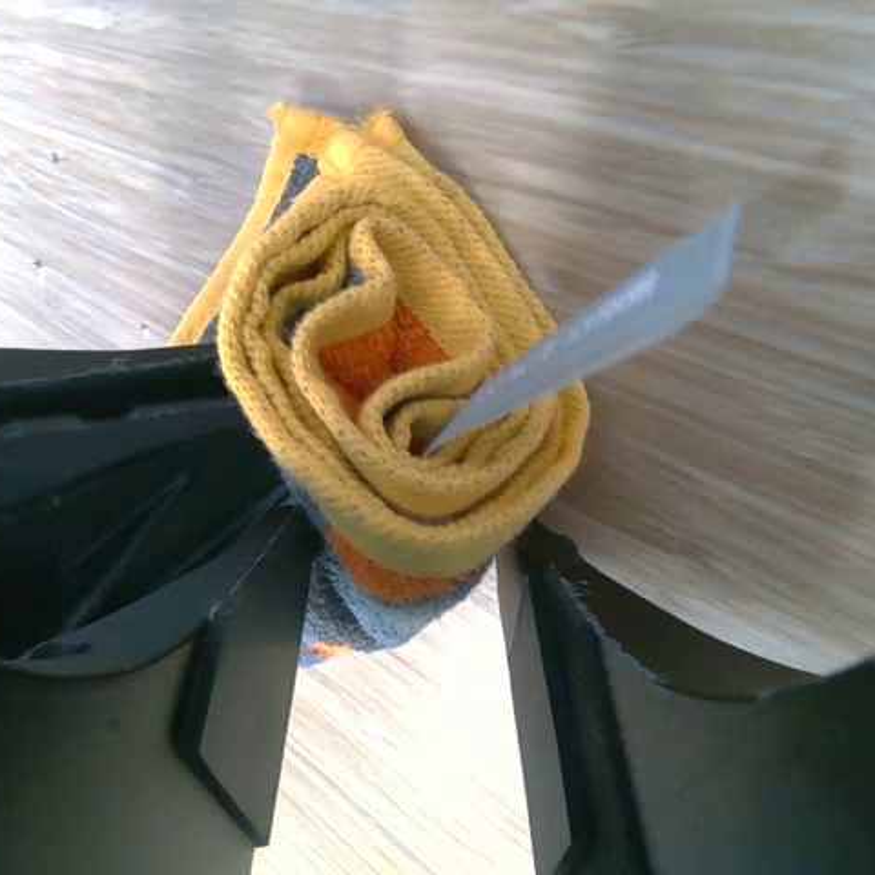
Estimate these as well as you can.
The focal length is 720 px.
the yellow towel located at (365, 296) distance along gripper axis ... 1.0 centimetres
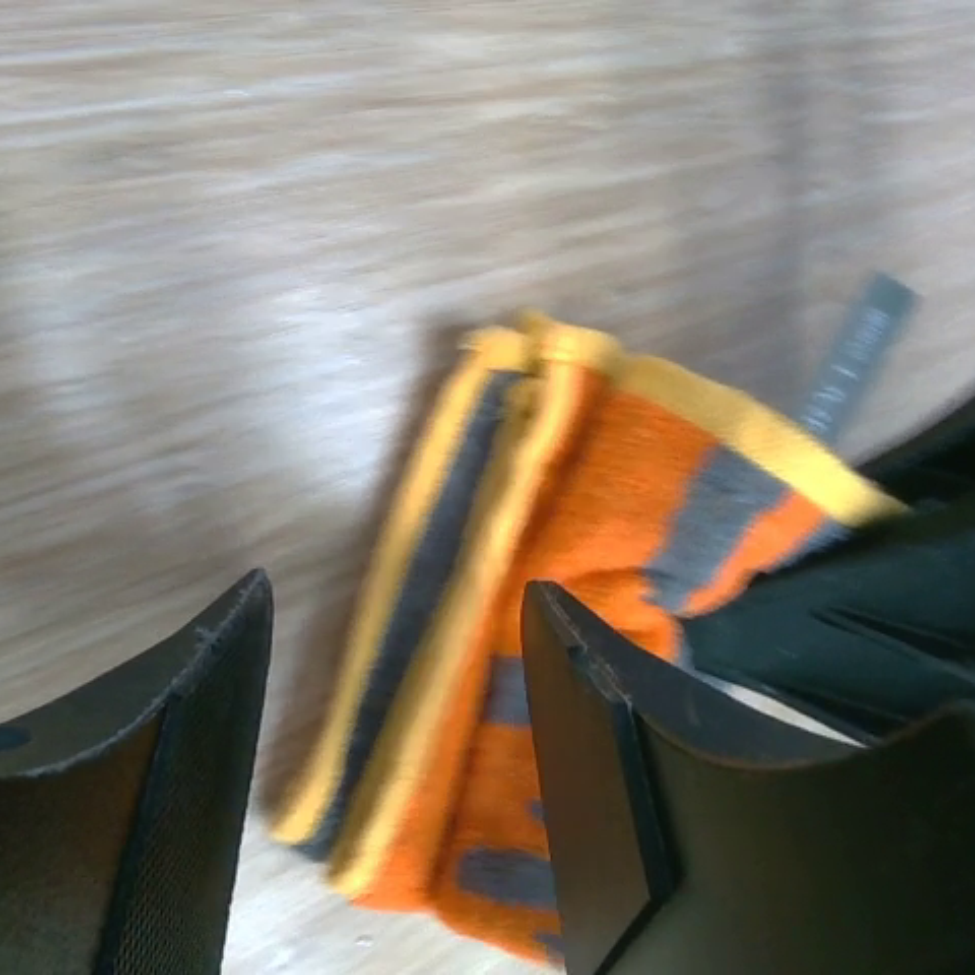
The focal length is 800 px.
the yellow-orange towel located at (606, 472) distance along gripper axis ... 2.2 centimetres
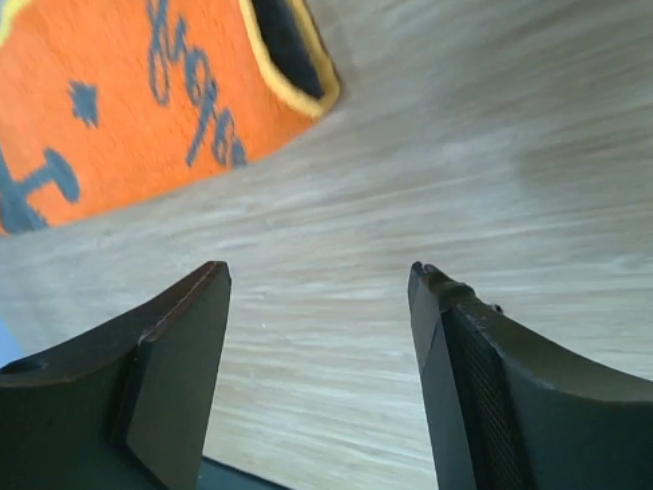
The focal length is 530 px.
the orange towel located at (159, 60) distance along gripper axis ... 11.8 centimetres
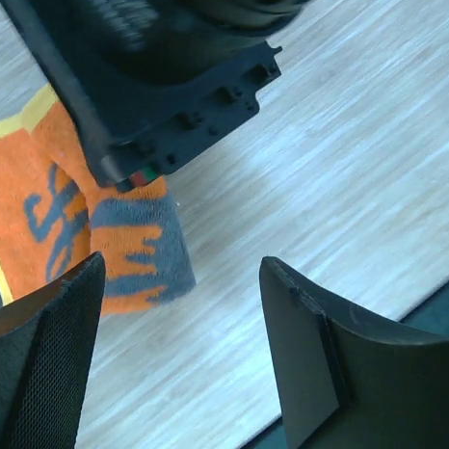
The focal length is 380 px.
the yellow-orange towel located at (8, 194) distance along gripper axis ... 7.2 centimetres
